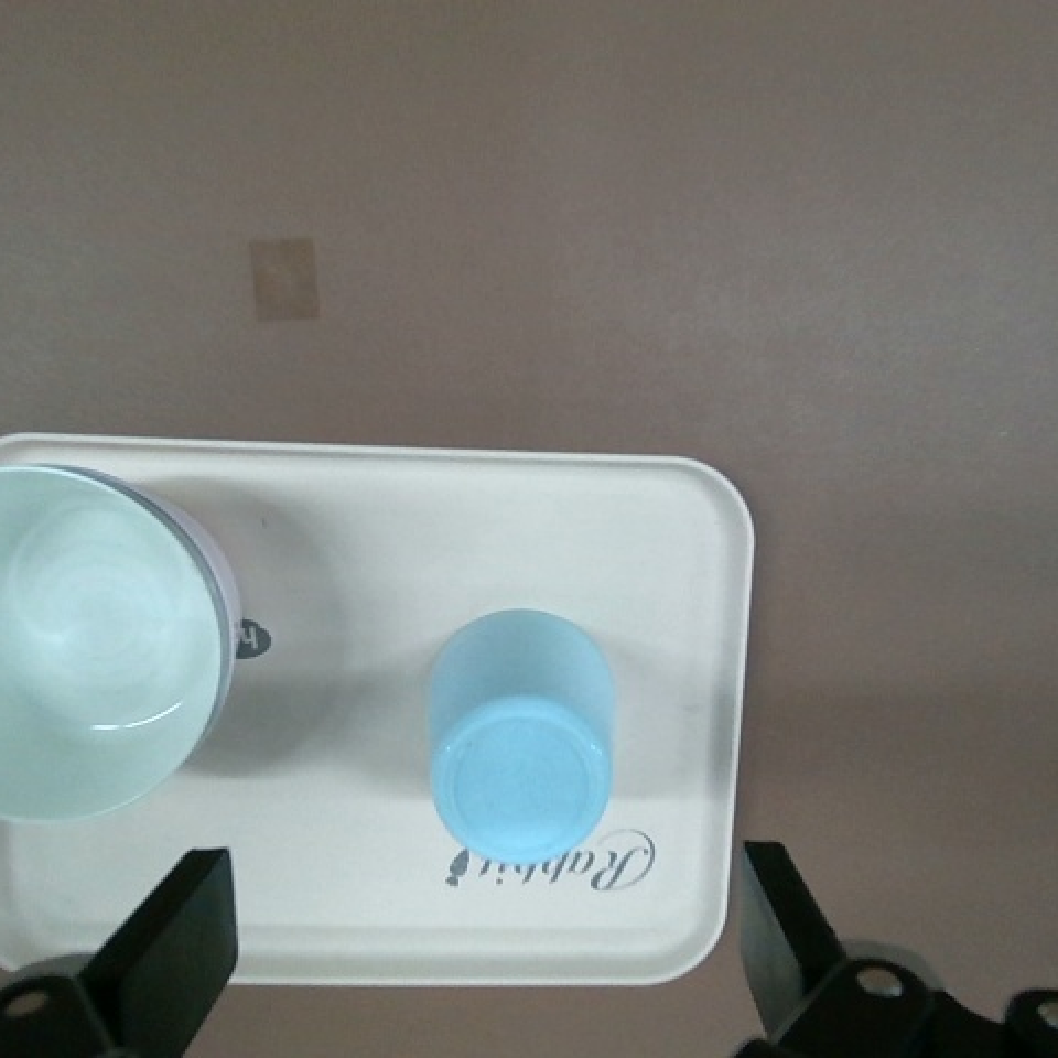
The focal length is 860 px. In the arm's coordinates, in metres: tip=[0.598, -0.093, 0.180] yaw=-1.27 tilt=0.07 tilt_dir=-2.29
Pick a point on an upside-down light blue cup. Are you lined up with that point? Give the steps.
Upside-down light blue cup: at (521, 761)
Where the gripper would land: (499, 670)
Gap right in the image: about 0.006 m
Gap up in the image: about -0.022 m
Image right, in the arm's axes = (cos(yaw), sin(yaw)) = (cos(-1.27), sin(-1.27)) = (0.296, -0.955)
Image up, in the arm's axes = (-sin(yaw), cos(yaw)) = (0.955, 0.296)
Move = gap right * image right + gap up * image up = 0.006 * (0.296, -0.955) + (-0.022) * (0.955, 0.296) = (-0.019, -0.012) m
Goal = tip + move = (0.598, -0.093) + (-0.019, -0.012) = (0.579, -0.105) m
Distance to move = sqrt((-0.019)^2 + (-0.012)^2) = 0.022 m
Lined up (within 0.02 m)? 0.022 >= 0.02, so no
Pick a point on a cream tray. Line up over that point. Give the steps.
Cream tray: at (494, 508)
Where the gripper would land: (499, 670)
Gap right in the image: about -0.002 m
Gap up in the image: about 0.048 m
Image right, in the arm's axes = (cos(yaw), sin(yaw)) = (cos(-1.27), sin(-1.27)) = (0.296, -0.955)
Image up, in the arm's axes = (-sin(yaw), cos(yaw)) = (0.955, 0.296)
Move = gap right * image right + gap up * image up = -0.002 * (0.296, -0.955) + 0.048 * (0.955, 0.296) = (0.045, 0.016) m
Goal = tip + move = (0.598, -0.093) + (0.045, 0.016) = (0.643, -0.077) m
Distance to move = sqrt(0.045^2 + 0.016^2) = 0.048 m
Lined up before moving (within 0.02 m)? 0.048 >= 0.02, so no
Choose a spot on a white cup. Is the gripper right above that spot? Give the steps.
White cup: at (36, 640)
Where the gripper would land: (499, 670)
Gap right in the image: about -0.173 m
Gap up in the image: about 0.006 m
Image right, in the arm's axes = (cos(yaw), sin(yaw)) = (cos(-1.27), sin(-1.27)) = (0.296, -0.955)
Image up, in the arm's axes = (-sin(yaw), cos(yaw)) = (0.955, 0.296)
Move = gap right * image right + gap up * image up = -0.173 * (0.296, -0.955) + 0.006 * (0.955, 0.296) = (-0.045, 0.167) m
Goal = tip + move = (0.598, -0.093) + (-0.045, 0.167) = (0.553, 0.074) m
Distance to move = sqrt((-0.045)^2 + 0.167^2) = 0.173 m
Lined up (within 0.02 m)? 0.173 >= 0.02, so no
